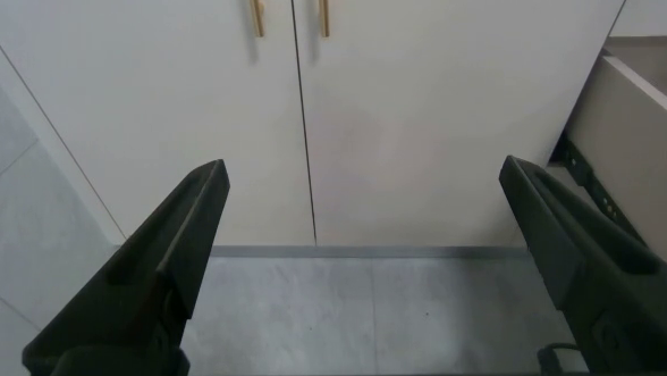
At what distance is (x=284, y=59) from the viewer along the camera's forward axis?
1.673 feet

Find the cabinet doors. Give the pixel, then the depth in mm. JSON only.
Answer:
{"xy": [306, 91], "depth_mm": 545}

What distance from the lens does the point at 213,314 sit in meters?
0.836

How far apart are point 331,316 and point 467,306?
0.307 meters

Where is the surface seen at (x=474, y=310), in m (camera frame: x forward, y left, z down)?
(0.818, -0.315, 0.273)

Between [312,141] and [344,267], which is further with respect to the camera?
[344,267]

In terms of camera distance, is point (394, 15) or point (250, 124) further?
point (250, 124)

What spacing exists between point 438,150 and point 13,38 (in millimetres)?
637

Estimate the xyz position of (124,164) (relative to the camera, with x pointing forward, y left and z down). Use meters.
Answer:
(0.659, 0.372, -0.042)

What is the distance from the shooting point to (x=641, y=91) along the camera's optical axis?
0.453 meters

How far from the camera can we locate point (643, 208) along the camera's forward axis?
459 millimetres

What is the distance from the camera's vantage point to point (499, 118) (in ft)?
1.870

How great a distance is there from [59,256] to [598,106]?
0.937 metres

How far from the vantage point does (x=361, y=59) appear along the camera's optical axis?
19.96 inches

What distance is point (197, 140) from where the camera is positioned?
2.020 ft

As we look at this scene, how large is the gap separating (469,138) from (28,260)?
752 millimetres

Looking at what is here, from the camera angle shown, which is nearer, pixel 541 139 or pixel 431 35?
pixel 431 35

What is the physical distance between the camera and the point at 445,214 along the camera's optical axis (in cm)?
73.2
